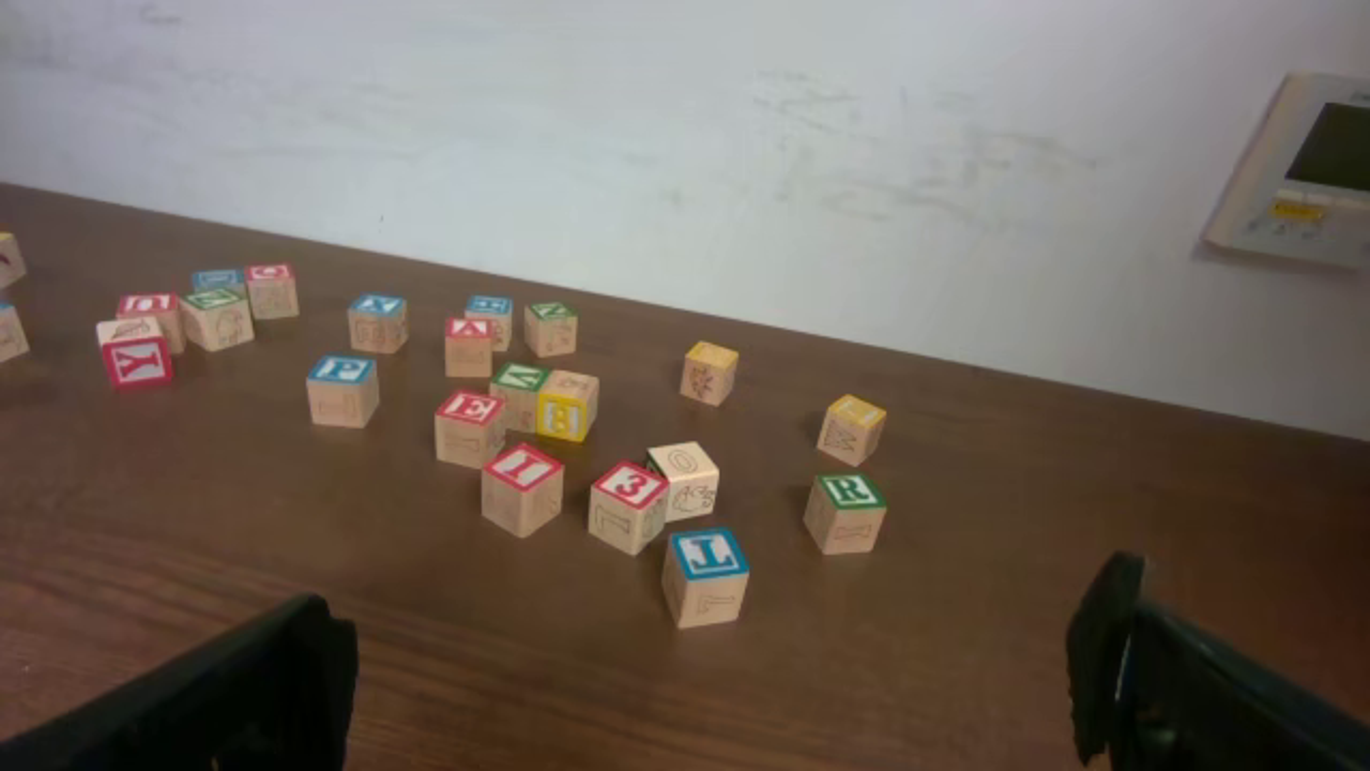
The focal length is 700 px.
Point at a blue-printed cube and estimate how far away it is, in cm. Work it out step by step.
Position in the image: (345, 382)
Opposite edges: (307, 391), (377, 391)
Apparent size = 377 - 307 = 70 px
Actual size ≈ 3.8 cm
Distance from the camera = focal length × actual size / apparent size = 700 × 3.8 / 70 = 38.0 cm
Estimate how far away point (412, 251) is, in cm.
64.9
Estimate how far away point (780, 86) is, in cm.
53.4
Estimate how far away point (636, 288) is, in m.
0.633
